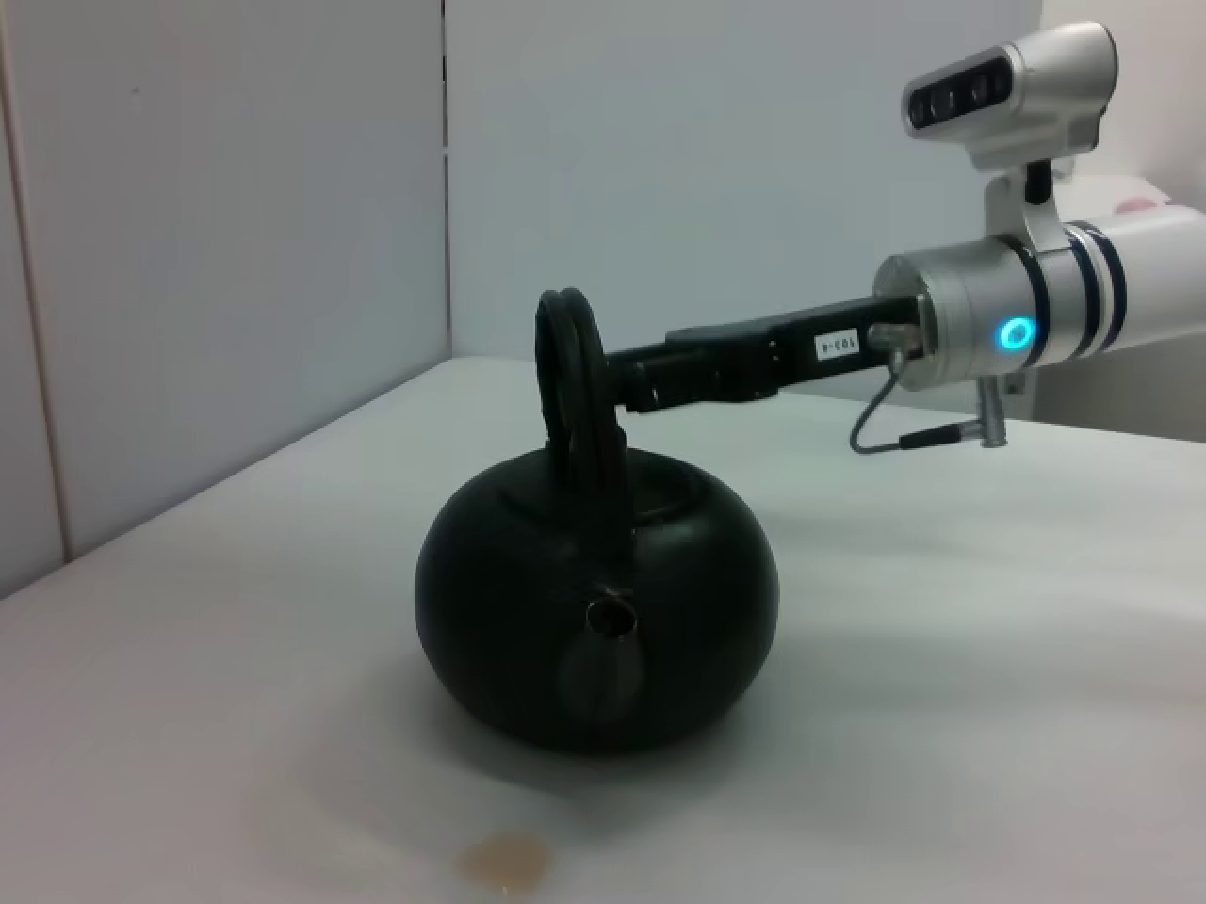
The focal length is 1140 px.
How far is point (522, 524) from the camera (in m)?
0.389
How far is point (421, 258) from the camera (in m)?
0.842
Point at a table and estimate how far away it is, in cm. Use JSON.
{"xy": [980, 714], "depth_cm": 43.9}
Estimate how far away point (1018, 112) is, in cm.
42.1
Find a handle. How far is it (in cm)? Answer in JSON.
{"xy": [571, 375], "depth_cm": 36.8}
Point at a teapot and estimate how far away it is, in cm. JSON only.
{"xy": [598, 622], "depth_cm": 37.0}
